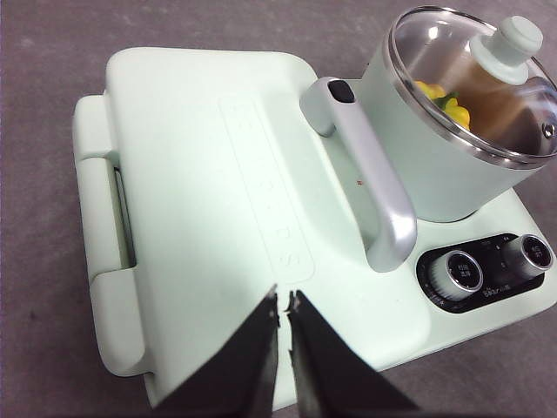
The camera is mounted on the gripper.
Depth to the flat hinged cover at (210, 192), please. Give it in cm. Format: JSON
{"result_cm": 24.3}

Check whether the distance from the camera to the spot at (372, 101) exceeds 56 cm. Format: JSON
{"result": false}

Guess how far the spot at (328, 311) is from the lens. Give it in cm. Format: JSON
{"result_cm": 22.6}

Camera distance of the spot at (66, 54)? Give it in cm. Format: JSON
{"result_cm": 37.6}

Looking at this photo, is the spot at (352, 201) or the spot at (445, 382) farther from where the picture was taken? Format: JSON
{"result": "spot at (445, 382)"}

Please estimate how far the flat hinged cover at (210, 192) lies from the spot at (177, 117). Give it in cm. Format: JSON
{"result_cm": 6.1}

